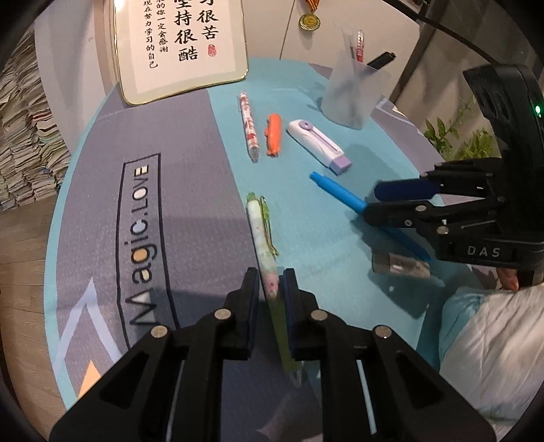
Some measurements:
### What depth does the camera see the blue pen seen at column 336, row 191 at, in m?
Around 0.173 m.

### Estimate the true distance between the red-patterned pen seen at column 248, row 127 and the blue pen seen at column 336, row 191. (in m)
Around 0.108 m.

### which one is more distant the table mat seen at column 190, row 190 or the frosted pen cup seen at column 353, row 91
The frosted pen cup.

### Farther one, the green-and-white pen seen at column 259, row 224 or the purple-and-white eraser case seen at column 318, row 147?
The purple-and-white eraser case.

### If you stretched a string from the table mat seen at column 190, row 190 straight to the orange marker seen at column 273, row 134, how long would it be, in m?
Around 0.097 m.

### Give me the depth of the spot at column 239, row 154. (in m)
Around 0.184 m.

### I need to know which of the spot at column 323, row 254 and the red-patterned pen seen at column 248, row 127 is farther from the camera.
The red-patterned pen seen at column 248, row 127.

